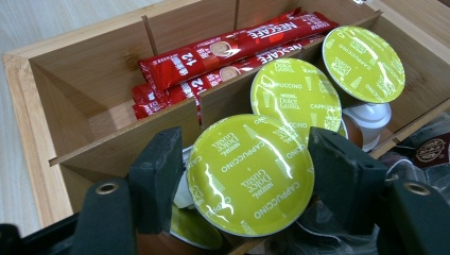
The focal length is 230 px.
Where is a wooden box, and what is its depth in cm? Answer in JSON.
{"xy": [73, 74], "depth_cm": 14.7}
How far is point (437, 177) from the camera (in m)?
0.115
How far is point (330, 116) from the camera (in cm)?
12.5
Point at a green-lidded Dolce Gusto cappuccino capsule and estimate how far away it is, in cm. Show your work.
Pixel: (294, 96)
Edge pixels: (256, 74), (339, 119)
Span in pixels = sqrt((339 - 256)^2 + (119 - 74)^2) = 94 px
True span ≈ 5.2 cm
Depth = focal length * true span / span in pixels = 230 * 5.2 / 94 = 12.7 cm
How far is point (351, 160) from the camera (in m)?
0.067
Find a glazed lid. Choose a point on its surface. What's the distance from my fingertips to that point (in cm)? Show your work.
Where the fingertips would meet: at (242, 140), depth ≈ 11.2 cm
Glazed lid: at (248, 167), depth ≈ 9.4 cm
Ahead = object depth - fingertip depth = 9.4 - 11.2 = -1.8 cm
Right of the fingertips ≈ 0.1 cm
Down from the fingertips ≈ 1.0 cm
Distance = sqrt(ahead^2 + right^2 + down^2) = sqrt((-1.8)^2 + 0.1^2 + 1.0^2) = 2.1 cm
